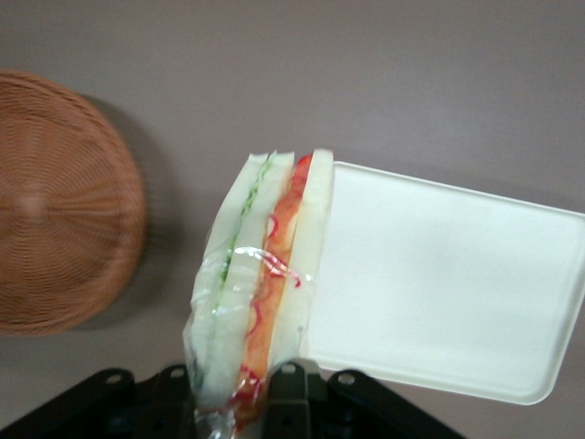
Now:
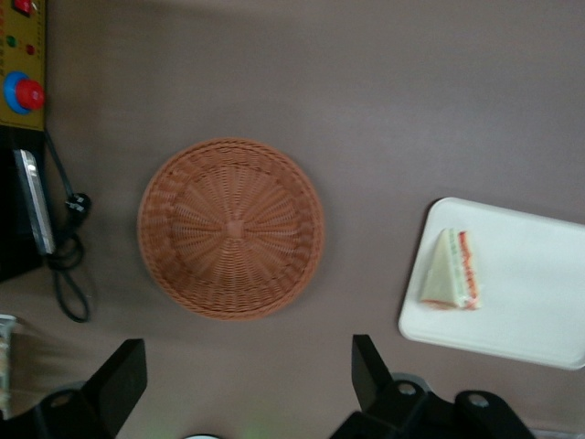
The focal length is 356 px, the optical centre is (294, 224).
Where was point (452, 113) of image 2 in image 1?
[338, 42]
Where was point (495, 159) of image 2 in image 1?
[403, 108]
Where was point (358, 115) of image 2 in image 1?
[203, 45]
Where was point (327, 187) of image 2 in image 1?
[165, 148]
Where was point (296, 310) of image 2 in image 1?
[133, 322]
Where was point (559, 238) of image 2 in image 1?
[500, 221]
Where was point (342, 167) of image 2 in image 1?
[184, 120]
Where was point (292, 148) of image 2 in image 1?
[112, 93]
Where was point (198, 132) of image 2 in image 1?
out of view
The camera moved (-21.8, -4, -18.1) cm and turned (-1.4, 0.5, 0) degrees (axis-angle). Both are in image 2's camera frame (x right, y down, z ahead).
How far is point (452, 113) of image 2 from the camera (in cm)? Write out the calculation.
Same point in image 1: (338, 42)
Lens distortion: small
Corrected for the turn = (338, 42) rotated by (1.4, -0.5, 0) degrees = (335, 31)
Shift in x = 335 − 452 = -117 px
Pixels from centre = 335 − 294 = 41 px
Depth = (focal length × move right − pixels from centre × move ahead) / shift = (356 × (-21.8) − 41 × (-18.1)) / (-117) = (-7760.8 − (-742.1)) / (-117) = -7018.7 / (-117) = 60.0 cm
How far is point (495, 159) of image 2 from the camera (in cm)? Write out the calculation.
Same point in image 1: (403, 108)
Lens distortion: small
Corrected for the turn = (403, 108) rotated by (1.4, -0.5, 0) degrees = (401, 99)
Shift in x = 401 − 495 = -94 px
Pixels from centre = 401 − 294 = 107 px
Depth = (focal length × move right − pixels from centre × move ahead) / shift = (356 × (-21.8) − 107 × (-18.1)) / (-94) = (-7760.8 − (-1936.7)) / (-94) = -5824.1 / (-94) = 62.0 cm
